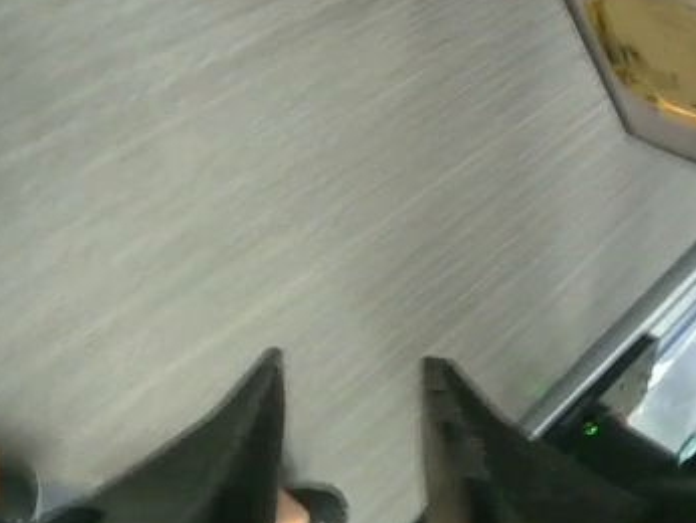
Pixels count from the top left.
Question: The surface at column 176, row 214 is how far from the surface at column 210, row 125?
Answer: Estimated: 2.5cm.

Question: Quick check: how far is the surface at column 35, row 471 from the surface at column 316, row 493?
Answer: roughly 11.1cm

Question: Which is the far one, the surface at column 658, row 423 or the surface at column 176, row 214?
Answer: The surface at column 658, row 423 is the more distant one.

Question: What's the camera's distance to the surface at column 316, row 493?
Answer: Roughly 29.2cm from the viewpoint.

